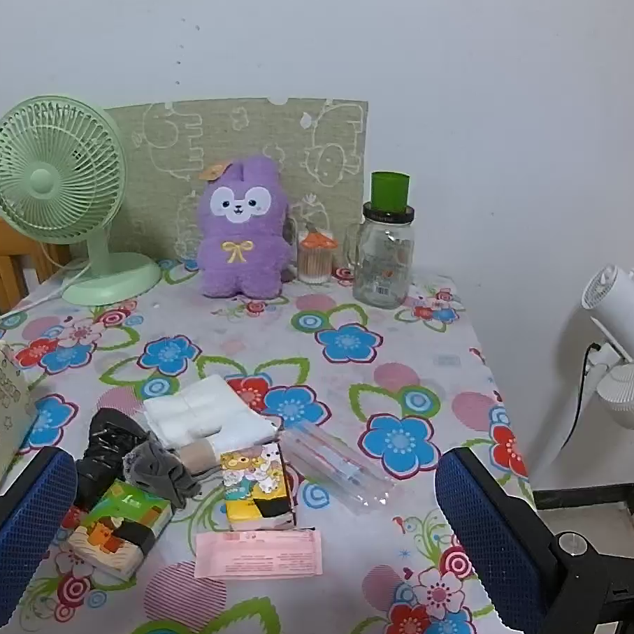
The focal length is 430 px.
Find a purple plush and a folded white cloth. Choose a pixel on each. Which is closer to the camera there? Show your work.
Purple plush: pixel (239, 231), depth ≈ 60.2 cm
Folded white cloth: pixel (200, 412), depth ≈ 38.7 cm
Depths: 38.7 < 60.2
Answer: folded white cloth
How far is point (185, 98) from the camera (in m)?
0.621
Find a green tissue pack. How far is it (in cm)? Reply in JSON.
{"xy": [120, 531], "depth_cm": 27.8}
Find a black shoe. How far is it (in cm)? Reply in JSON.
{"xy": [106, 451], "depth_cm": 34.5}
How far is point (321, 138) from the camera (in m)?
0.624
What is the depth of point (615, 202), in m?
0.555
